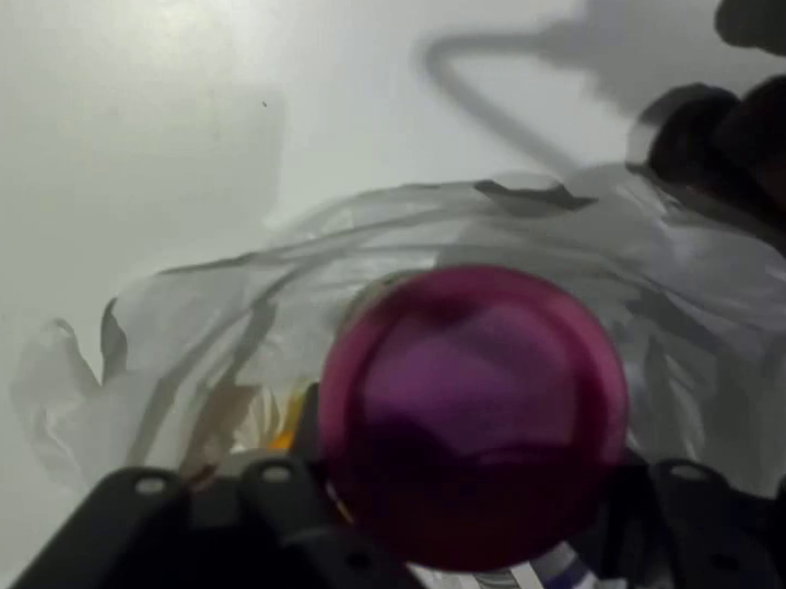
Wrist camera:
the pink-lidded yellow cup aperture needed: 5.1 cm
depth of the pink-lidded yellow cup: 13.4 cm
